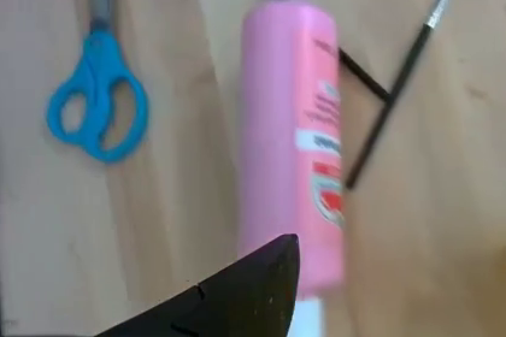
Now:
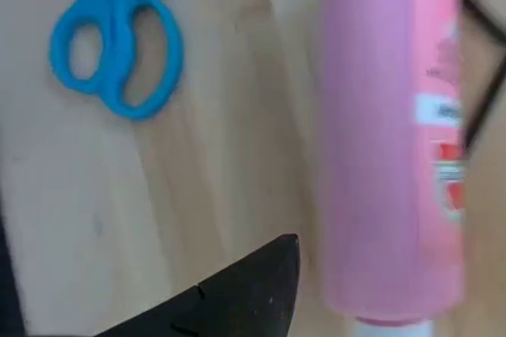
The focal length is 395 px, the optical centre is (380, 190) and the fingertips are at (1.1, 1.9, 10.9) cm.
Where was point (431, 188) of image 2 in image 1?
[312, 195]
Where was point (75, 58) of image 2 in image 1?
[65, 118]
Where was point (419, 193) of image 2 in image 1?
[304, 198]
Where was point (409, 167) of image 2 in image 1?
[294, 180]
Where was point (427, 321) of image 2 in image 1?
[317, 299]
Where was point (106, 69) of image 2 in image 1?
[89, 125]
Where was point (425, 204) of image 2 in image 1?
[309, 206]
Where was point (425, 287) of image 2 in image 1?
[309, 264]
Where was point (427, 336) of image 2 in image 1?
[318, 309]
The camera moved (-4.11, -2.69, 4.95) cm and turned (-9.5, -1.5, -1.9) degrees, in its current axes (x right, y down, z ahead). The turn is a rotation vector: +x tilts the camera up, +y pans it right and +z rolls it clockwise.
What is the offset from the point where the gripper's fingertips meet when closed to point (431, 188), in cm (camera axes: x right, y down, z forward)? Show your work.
In image 1: (312, 195)
Lens distortion: small
With the camera's turn undone = (312, 195) rotated by (9.5, 1.5, 1.9) degrees = (323, 127)
Parallax in x = 323 − 431 = -108 px
Pixels from centre = 323 − 380 = -57 px
Depth = (focal length × move right − pixels from centre × move ahead) ÷ parallax = (395 × (-4.11) − (-57) × 4.95) ÷ (-108) = (-1623.45 − (-282.15)) ÷ (-108) = -1341.3 ÷ (-108) = 12.4 cm
Right of the camera = (x − centre x) × depth ÷ focal length = (431 − 380) × 12.4 ÷ 395 = 1.6 cm
Down from the camera = (y − centre y) × depth ÷ focal length = (188 − 190) × 12.4 ÷ 395 = -0.1 cm
Offset = (right, down, depth) − fingertips = (1.6, -0.1, 12.4) − (1.1, 1.9, 10.9) = (0.5, -2.0, 1.5) cm
Would closing now pinch that exact spot? no
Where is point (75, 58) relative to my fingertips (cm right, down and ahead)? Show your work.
In image 1: (65, 118)
Lens distortion: small
With the camera's turn undone = (65, 118) rotated by (9.5, 1.5, 1.9) degrees = (71, 39)
Parallax in y = 39 − 58 = -19 px
Pixels from centre = 39 − 190 = -151 px
Depth = (focal length × move down − pixels from centre × move ahead) ÷ parallax = (395 × (-2.69) − (-151) × 4.95) ÷ (-19) = (-1062.55 − (-747.45)) ÷ (-19) = -315.1 ÷ (-19) = 16.6 cm
Right of the camera ≈ -13.1 cm
Down from the camera ≈ -5.6 cm
Offset = (right, down, depth) − fingertips = (-13.1, -5.6, 16.6) − (1.1, 1.9, 10.9) = (-14.2, -7.5, 5.7) cm
Would closing now pinch that exact spot? no
